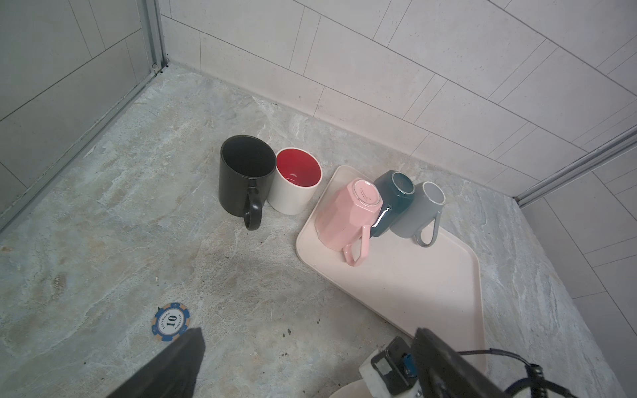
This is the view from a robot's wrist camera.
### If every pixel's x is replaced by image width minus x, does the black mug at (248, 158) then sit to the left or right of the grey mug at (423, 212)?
right

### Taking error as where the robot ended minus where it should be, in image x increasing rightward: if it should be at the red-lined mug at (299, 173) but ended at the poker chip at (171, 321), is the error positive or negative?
negative

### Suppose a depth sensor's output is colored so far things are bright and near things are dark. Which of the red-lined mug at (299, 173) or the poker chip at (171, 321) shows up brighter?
the red-lined mug

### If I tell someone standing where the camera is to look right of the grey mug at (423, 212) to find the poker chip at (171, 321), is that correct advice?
no

